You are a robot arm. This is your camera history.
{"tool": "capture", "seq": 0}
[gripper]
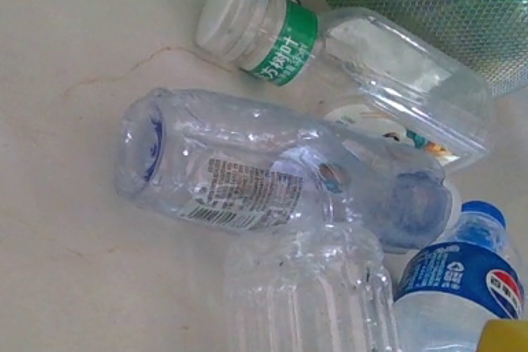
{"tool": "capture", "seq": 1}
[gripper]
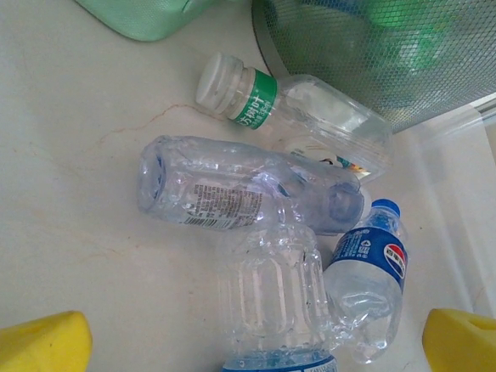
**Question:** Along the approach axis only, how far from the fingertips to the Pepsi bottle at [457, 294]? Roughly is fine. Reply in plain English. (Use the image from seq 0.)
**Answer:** Something like 12cm.

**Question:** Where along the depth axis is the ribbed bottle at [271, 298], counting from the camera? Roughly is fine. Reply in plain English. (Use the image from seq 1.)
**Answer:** I'd say 17cm.

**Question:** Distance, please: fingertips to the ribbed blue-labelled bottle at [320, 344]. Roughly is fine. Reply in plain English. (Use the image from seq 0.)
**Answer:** It's 10cm.

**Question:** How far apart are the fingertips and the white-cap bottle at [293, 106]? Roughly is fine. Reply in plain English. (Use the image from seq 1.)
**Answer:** Approximately 18cm.

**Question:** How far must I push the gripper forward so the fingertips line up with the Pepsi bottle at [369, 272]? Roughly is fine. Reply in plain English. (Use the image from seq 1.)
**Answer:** 11cm.

